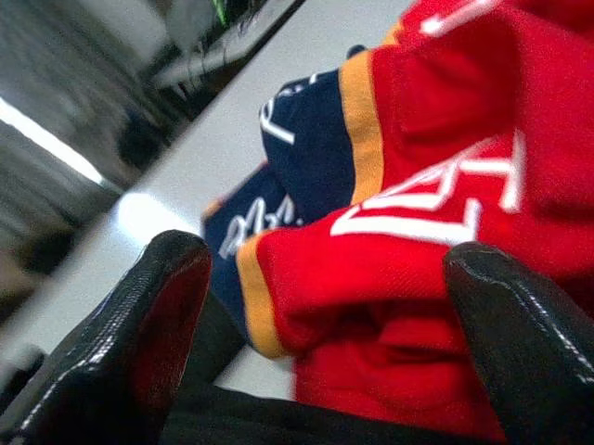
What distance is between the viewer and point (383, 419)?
4.78 inches

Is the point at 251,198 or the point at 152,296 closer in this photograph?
the point at 152,296

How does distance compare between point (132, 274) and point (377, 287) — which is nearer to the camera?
point (132, 274)

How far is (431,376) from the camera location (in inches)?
4.42

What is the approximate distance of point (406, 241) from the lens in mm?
108

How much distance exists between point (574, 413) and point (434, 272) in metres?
0.043

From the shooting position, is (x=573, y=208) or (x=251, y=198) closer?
(x=573, y=208)

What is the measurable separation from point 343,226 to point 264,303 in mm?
45

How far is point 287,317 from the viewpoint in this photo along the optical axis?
13.1 centimetres

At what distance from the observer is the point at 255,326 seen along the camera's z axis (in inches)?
5.73

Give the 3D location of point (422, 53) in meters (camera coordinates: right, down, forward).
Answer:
(0.051, -0.070, 0.154)

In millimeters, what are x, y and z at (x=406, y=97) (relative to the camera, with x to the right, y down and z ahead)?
(49, -57, 171)

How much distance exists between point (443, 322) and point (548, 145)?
54 mm

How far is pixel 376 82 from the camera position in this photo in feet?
0.619

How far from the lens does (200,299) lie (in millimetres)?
95

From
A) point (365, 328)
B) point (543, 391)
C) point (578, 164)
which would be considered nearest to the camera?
point (543, 391)

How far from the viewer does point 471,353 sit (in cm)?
8.5

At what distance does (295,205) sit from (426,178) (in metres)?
0.103

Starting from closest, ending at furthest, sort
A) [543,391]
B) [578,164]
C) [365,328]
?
[543,391] < [578,164] < [365,328]

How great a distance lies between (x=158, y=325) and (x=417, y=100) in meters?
0.145

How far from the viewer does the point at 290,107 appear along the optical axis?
0.228 meters

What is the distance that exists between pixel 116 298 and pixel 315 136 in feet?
0.538

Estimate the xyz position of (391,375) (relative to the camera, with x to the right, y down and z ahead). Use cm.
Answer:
(2.9, 4.9, 11.9)
